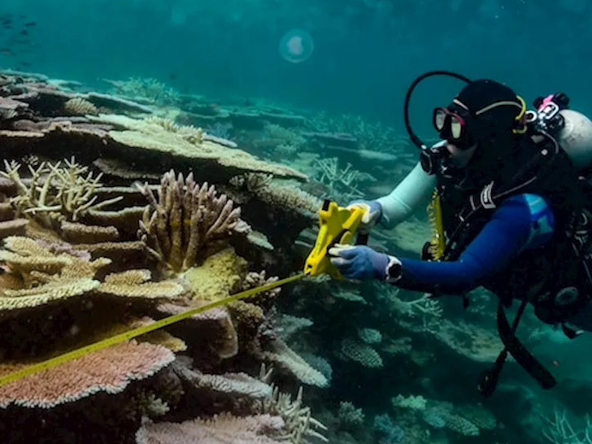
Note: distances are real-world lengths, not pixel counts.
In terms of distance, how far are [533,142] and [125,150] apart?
9.61ft

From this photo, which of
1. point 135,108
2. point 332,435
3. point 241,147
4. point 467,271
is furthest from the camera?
point 241,147

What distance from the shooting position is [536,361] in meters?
4.01

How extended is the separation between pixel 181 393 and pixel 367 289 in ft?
17.6

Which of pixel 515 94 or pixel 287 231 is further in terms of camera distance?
pixel 287 231

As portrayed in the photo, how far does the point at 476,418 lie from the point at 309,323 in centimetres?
514

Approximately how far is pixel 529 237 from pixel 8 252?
274 cm

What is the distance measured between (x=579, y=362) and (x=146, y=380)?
16.4 meters

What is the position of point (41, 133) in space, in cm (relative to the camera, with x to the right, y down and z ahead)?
(-192, -67, 427)

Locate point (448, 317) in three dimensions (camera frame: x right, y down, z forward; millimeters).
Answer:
(2929, 1829, 10580)

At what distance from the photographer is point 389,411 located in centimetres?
784

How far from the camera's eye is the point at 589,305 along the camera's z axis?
180 inches

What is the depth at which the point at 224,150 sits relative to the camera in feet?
14.7

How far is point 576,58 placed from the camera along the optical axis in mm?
55583

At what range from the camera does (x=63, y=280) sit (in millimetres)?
2551

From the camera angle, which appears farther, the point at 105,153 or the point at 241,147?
the point at 241,147

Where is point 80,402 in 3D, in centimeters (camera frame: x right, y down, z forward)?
(-89, 75, 236)

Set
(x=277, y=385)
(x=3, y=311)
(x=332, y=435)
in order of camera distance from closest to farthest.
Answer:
(x=3, y=311), (x=277, y=385), (x=332, y=435)

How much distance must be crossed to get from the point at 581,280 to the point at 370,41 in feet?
251

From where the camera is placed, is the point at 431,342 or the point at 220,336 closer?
the point at 220,336

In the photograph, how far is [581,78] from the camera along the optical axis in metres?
72.1

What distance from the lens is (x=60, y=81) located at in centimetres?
945

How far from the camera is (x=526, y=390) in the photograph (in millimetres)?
10032
